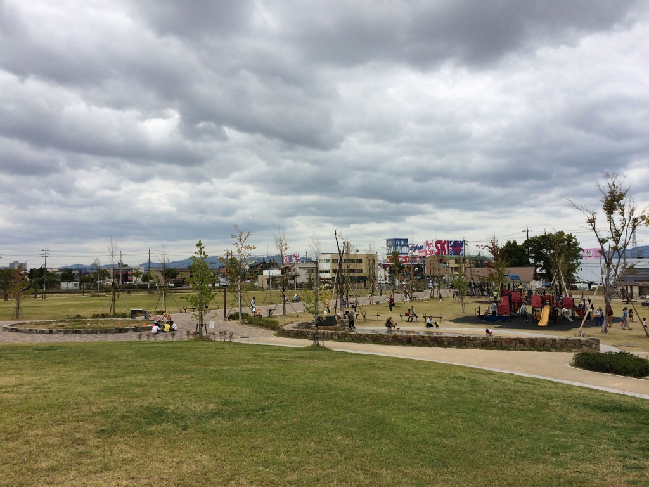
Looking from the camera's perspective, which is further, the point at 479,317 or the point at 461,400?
the point at 479,317

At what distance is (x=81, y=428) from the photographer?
6543 mm

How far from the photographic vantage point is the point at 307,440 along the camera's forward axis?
261 inches

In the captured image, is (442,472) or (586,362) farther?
(586,362)

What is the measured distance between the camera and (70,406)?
7453 mm

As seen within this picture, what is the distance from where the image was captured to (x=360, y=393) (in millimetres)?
9469

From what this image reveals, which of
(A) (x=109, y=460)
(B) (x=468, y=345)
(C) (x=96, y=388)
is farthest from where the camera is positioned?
(B) (x=468, y=345)

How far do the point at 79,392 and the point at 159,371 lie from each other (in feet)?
8.65

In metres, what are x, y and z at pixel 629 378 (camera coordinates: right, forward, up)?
(9.51, 13.50, -4.22)

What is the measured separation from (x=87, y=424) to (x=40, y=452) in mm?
1023

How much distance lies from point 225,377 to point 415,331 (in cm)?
1766

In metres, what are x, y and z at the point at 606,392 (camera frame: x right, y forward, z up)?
(7.41, 11.40, -3.93)

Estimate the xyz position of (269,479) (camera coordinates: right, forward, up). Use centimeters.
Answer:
(-67, 533, -289)

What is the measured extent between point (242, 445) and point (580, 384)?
35.6ft

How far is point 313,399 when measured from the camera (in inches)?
345

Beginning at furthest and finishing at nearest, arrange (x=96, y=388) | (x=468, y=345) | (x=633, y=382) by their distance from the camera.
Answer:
1. (x=468, y=345)
2. (x=633, y=382)
3. (x=96, y=388)

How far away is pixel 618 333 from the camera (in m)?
25.8

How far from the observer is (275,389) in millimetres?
9414

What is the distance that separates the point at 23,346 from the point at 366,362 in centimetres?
1227

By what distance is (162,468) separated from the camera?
547cm

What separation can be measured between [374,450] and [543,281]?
8266 centimetres

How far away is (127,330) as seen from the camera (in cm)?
2469

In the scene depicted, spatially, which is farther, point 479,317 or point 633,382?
point 479,317
